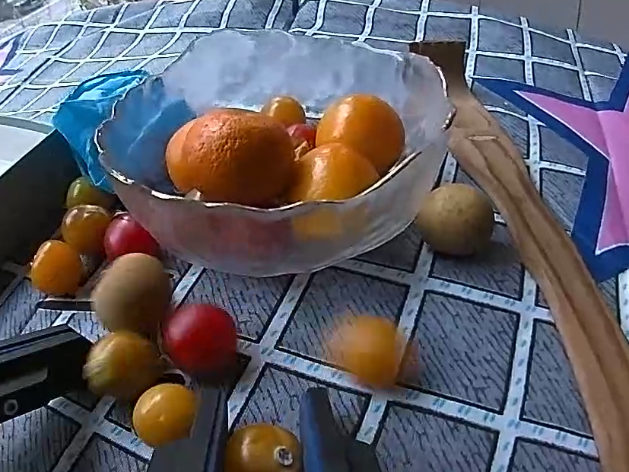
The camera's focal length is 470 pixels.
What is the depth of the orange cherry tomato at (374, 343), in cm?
13.2
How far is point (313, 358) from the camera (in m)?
0.141
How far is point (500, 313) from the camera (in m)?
0.139
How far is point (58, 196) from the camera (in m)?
0.212
